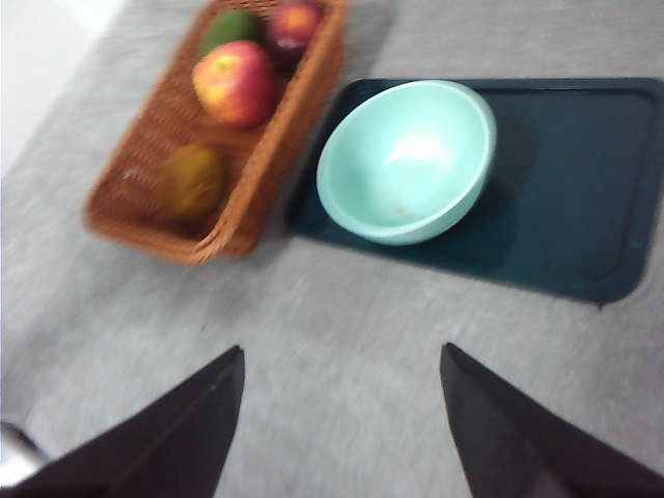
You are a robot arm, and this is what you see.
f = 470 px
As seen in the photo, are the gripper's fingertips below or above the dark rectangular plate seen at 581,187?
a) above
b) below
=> b) below
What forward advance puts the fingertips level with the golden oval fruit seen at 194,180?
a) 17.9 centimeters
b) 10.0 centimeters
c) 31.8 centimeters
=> c) 31.8 centimeters
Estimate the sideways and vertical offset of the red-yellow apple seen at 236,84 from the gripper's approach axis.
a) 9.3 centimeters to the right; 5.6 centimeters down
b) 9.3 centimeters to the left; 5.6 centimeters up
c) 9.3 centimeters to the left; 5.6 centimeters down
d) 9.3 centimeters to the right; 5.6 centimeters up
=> b) 9.3 centimeters to the left; 5.6 centimeters up
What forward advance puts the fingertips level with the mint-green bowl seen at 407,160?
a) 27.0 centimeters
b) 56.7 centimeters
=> a) 27.0 centimeters
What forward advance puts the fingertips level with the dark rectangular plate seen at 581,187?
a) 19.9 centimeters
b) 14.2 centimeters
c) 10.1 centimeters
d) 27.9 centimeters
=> a) 19.9 centimeters
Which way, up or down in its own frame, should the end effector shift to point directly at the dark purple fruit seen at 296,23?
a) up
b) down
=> a) up
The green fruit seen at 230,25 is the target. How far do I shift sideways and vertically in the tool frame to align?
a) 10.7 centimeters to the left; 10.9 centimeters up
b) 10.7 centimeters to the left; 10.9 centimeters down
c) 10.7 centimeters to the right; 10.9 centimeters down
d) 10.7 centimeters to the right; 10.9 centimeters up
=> a) 10.7 centimeters to the left; 10.9 centimeters up
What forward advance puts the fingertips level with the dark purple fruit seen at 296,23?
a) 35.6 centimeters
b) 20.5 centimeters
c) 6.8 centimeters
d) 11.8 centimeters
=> a) 35.6 centimeters
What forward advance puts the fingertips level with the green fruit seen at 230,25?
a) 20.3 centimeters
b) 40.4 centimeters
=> b) 40.4 centimeters
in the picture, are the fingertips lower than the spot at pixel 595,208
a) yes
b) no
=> a) yes
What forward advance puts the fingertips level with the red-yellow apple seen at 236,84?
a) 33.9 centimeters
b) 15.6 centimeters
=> a) 33.9 centimeters
